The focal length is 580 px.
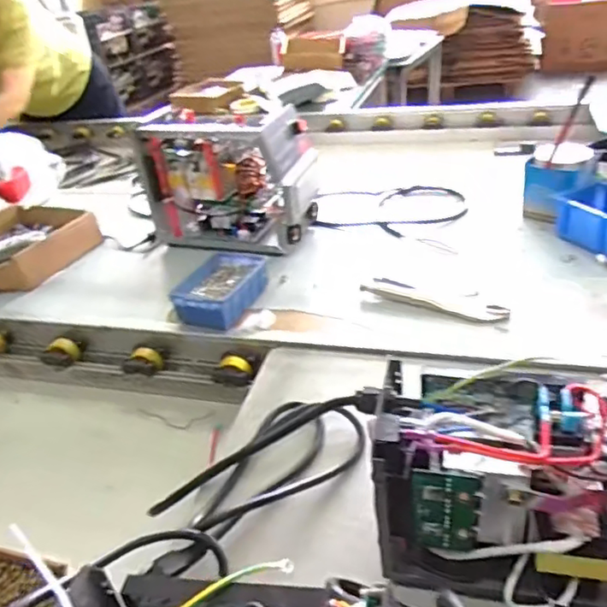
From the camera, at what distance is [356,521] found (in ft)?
1.863

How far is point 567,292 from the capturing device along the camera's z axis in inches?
32.01

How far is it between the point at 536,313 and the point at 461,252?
8.87 inches

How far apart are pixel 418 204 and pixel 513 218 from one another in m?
0.181

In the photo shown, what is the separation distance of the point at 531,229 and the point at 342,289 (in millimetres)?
365

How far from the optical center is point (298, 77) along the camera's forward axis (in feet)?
6.236

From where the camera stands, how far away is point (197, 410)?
84.2 centimetres

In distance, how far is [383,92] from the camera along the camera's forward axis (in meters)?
2.366

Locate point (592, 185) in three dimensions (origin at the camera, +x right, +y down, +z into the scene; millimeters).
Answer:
(479, -196, 961)

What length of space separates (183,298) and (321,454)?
32.4 centimetres

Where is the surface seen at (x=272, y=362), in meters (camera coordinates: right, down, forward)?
(-0.042, 0.080, 0.775)

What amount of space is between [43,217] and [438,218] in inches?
32.21

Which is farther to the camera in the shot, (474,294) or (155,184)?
(155,184)

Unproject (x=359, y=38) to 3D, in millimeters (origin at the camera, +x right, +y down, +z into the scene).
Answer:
(208, -982, 2151)

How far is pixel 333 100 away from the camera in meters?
1.899

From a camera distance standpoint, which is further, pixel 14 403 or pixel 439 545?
pixel 14 403

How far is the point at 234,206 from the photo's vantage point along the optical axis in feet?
3.381

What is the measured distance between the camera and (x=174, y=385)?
0.875m

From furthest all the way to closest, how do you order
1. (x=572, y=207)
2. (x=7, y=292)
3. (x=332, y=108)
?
(x=332, y=108), (x=7, y=292), (x=572, y=207)

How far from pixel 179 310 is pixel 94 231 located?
1.309 feet

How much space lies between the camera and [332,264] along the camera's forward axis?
980 mm

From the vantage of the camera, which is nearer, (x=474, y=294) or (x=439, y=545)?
(x=439, y=545)

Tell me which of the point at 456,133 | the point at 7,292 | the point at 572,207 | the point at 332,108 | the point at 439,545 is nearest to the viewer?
the point at 439,545
